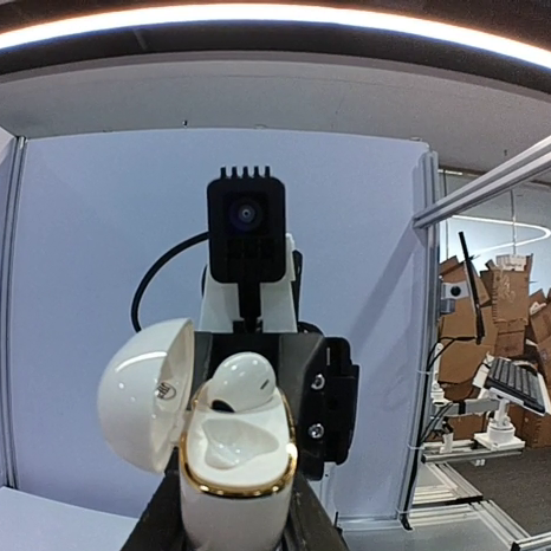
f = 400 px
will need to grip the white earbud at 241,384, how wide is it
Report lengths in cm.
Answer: ~1.3 centimetres
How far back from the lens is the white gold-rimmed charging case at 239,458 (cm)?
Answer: ~7.1 centimetres
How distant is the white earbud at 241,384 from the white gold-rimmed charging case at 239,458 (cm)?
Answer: ~1.9 centimetres
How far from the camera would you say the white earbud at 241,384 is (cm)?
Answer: ~8.7 centimetres
